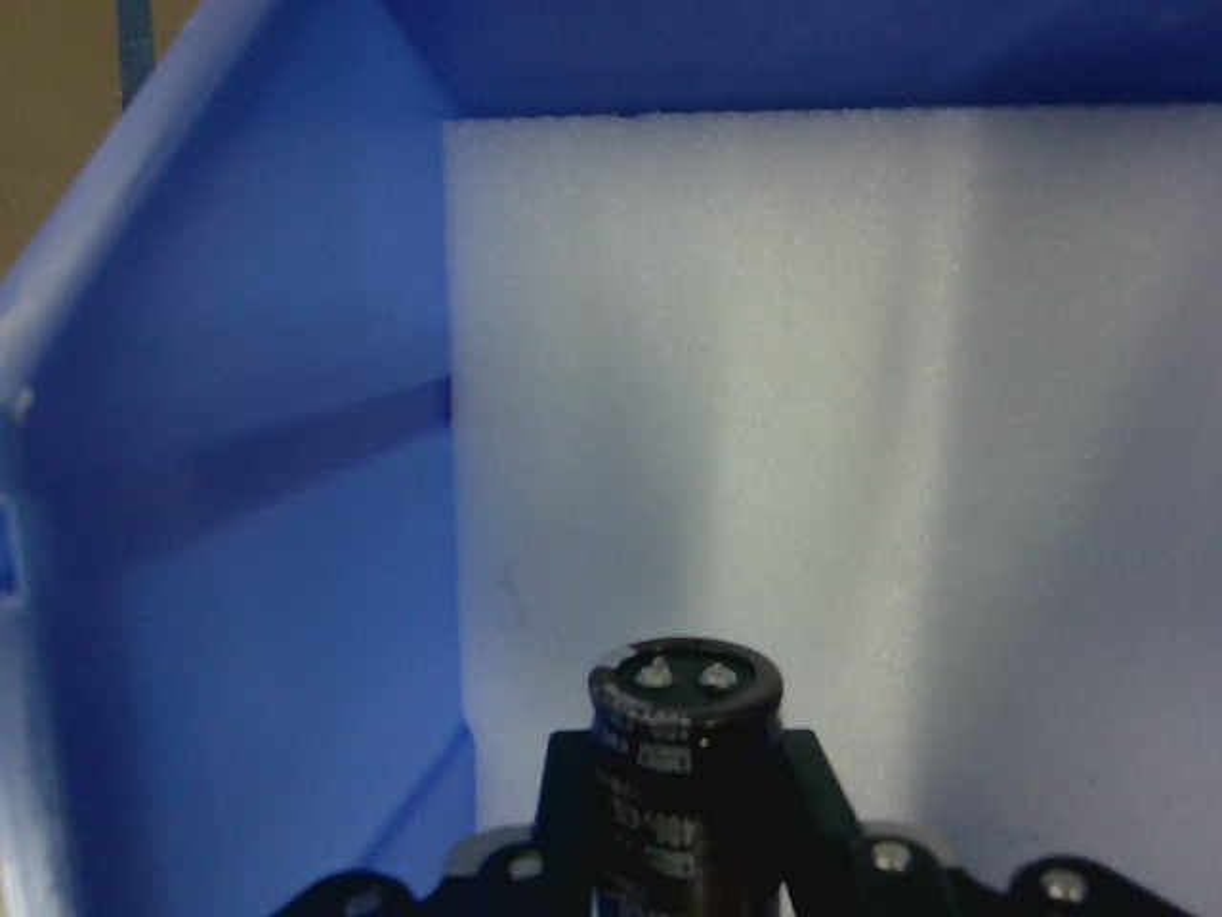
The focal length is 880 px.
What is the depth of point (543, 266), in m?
0.19
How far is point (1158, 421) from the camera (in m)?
0.17
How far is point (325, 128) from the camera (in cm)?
14.3
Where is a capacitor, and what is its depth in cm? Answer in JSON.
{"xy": [684, 705], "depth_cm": 13.8}
